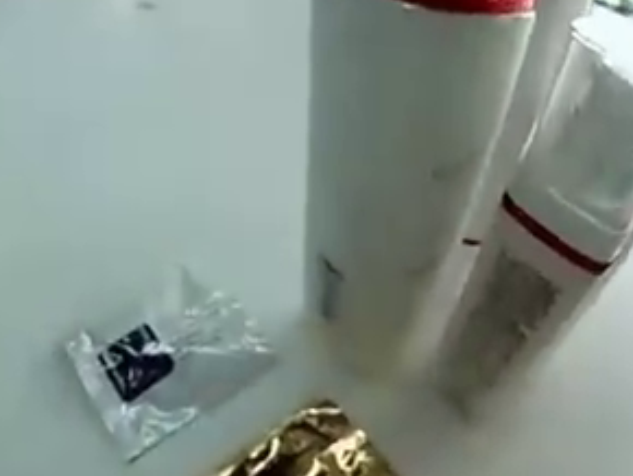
**How do the spot at pixel <212, 5> and the spot at pixel <612, 313> compare, which is closer to the camera? Use a full sentence.**
Between the spot at pixel <212, 5> and the spot at pixel <612, 313>, the one more in the foreground is the spot at pixel <612, 313>.

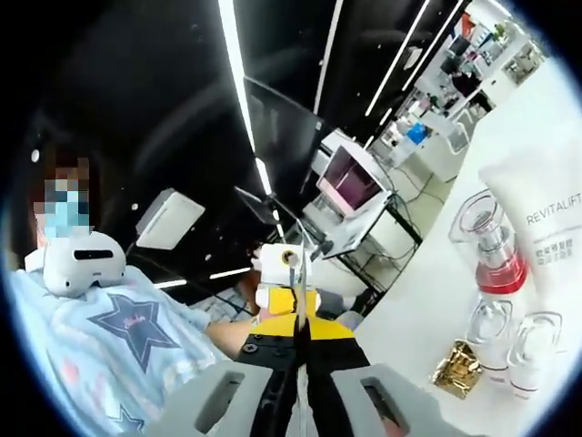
**How do the spot at pixel <358, 358> and the spot at pixel <451, 148> compare, which is closer to the camera? Use a full sentence.**
Between the spot at pixel <358, 358> and the spot at pixel <451, 148>, the one more in the foreground is the spot at pixel <358, 358>.

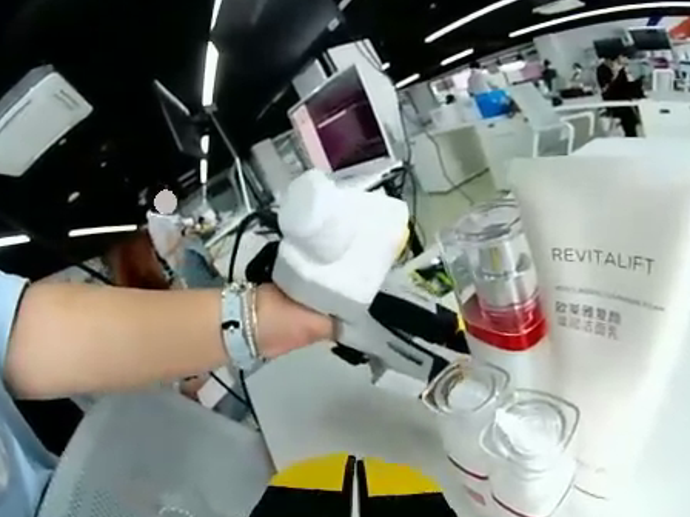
**How do the spot at pixel <512, 405> and the spot at pixel <441, 156> compare, which is closer to the camera? Use a full sentence.**
Between the spot at pixel <512, 405> and the spot at pixel <441, 156>, the one more in the foreground is the spot at pixel <512, 405>.

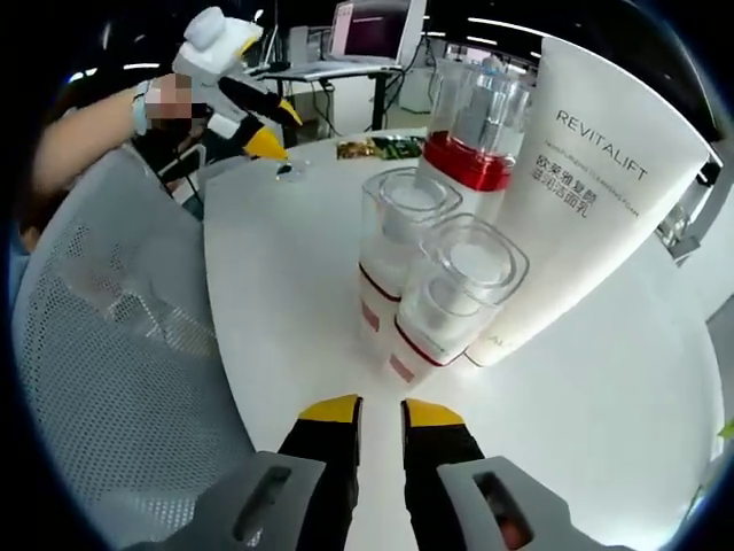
**How do the spot at pixel <320, 274> and the spot at pixel <502, 421> compare, which is closer to the camera? Use a full sentence.**
Between the spot at pixel <320, 274> and the spot at pixel <502, 421>, the one more in the foreground is the spot at pixel <502, 421>.

